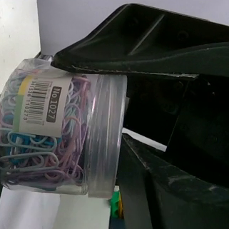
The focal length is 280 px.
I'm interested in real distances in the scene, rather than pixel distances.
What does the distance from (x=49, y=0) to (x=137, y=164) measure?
2.309 ft

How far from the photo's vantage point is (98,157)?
11.1cm

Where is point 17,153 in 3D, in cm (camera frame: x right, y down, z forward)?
(-3.9, 1.5, 10.8)

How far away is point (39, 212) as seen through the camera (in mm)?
783

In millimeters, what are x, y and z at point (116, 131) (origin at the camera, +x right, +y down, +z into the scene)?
(1, 7, 114)

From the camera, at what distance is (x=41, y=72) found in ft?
0.386

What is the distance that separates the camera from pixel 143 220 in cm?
6.8

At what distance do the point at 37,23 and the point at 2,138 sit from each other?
0.610 m

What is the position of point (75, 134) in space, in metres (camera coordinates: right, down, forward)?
(-0.015, 0.008, 0.108)

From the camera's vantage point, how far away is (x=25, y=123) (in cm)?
10.6

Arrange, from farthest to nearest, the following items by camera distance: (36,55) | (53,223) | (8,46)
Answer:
1. (53,223)
2. (36,55)
3. (8,46)

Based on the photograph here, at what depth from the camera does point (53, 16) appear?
72.7 cm

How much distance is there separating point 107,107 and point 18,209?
58.1 cm

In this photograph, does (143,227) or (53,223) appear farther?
(53,223)

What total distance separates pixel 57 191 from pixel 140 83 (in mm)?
101

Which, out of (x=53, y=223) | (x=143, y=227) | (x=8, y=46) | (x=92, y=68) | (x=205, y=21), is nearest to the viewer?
(x=143, y=227)

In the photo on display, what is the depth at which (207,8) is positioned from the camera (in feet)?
2.328

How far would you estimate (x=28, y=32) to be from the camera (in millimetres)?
598

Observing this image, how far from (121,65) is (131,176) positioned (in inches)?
2.09

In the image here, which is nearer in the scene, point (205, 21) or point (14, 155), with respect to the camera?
point (14, 155)

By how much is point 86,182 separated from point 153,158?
0.029 meters

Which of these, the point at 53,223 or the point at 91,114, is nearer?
the point at 91,114

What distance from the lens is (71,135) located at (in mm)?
108
